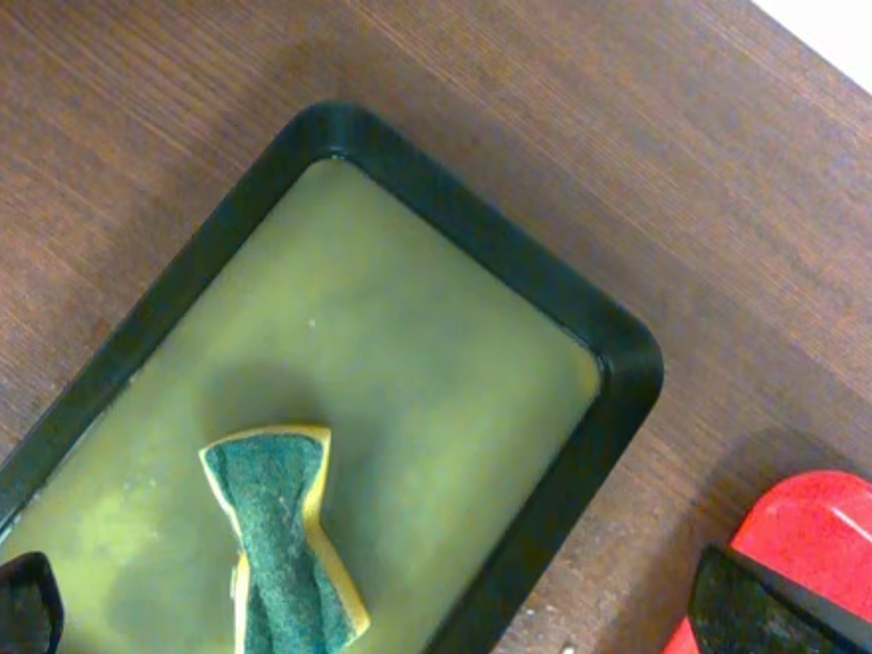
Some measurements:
The gap between the jaw tips and the green sponge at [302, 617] is about 17.0 centimeters.
The gap between the jaw tips and the red tray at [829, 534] is about 31.7 centimeters.
